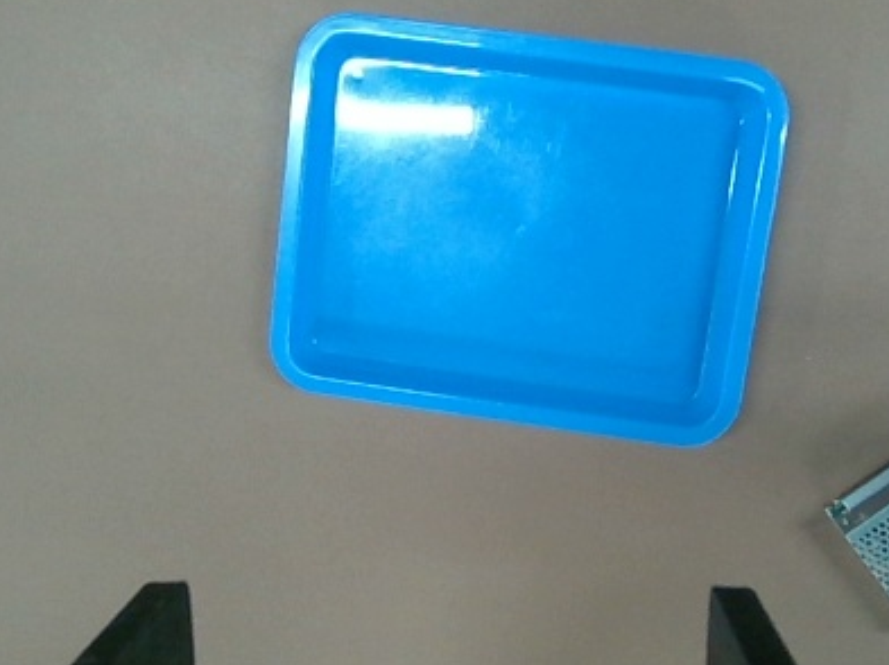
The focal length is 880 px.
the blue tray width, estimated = 33 cm
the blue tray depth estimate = 63 cm
